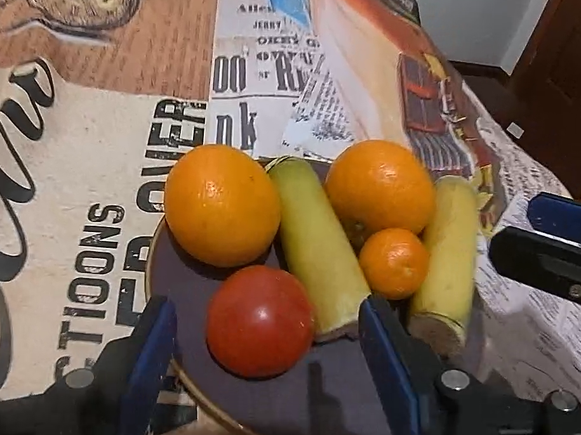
Operator: Does the red tomato fit in 4 in of space side to side? Write 1 for yes and 0 for no.
Robot: 1
Operator: Of the red tomato and the newspaper-print cloth, which sits deeper in the scene?
Robot: the newspaper-print cloth
Operator: Length of the straight line joining the newspaper-print cloth @ (x=2, y=174) and the small orange fruit @ (x=394, y=257), in inches?
Robot: 9.3 in
